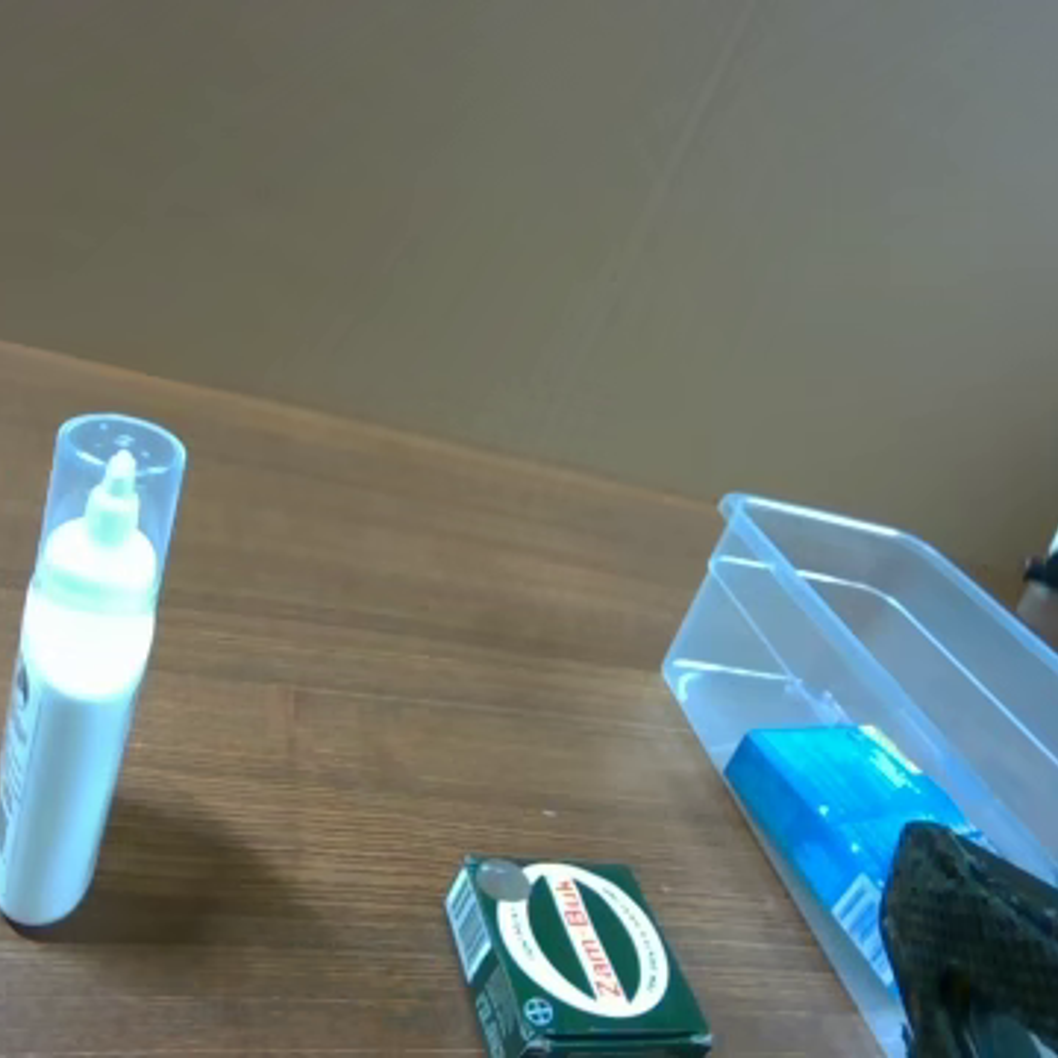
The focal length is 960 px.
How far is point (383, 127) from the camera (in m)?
0.535
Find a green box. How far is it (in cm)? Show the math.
Location: (577, 983)
Edges: (459, 956), (671, 956)
Apparent size = 671 − 459 = 212 px
Actual size ≈ 6.5 cm
Distance from the camera = focal length × actual size ÷ apparent size = 960 × 6.5 ÷ 212 = 29.4 cm
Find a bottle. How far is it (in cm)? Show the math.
Location: (86, 642)
Edges: (18, 660), (139, 682)
Apparent size = √((139 − 18)² + (682 − 660)²) = 123 px
Actual size ≈ 2.8 cm
Distance from the camera = focal length × actual size ÷ apparent size = 960 × 2.8 ÷ 123 = 21.9 cm
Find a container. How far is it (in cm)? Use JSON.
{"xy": [844, 633], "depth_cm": 37.3}
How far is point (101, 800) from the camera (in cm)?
24.9
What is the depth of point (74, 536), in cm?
21.6
